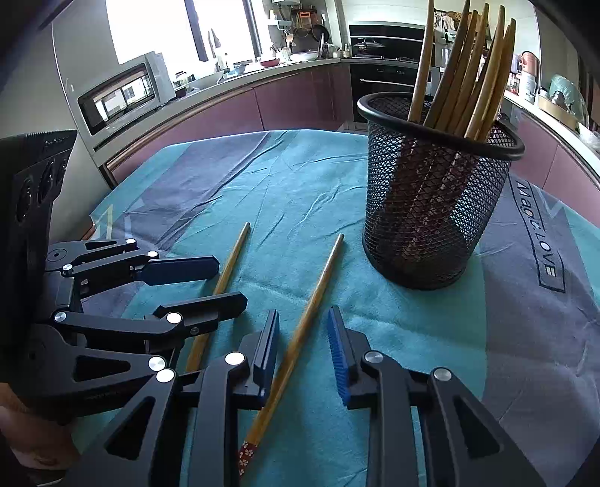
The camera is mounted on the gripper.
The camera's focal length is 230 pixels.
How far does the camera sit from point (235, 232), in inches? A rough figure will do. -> About 7 inches.
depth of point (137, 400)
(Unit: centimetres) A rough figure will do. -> It's about 5 centimetres away.
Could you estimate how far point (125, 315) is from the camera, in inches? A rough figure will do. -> Point (125, 315) sits about 6 inches away.
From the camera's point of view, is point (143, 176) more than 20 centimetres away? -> yep
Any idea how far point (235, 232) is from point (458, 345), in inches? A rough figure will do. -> Roughly 7 inches.
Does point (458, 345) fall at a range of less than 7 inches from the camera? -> yep
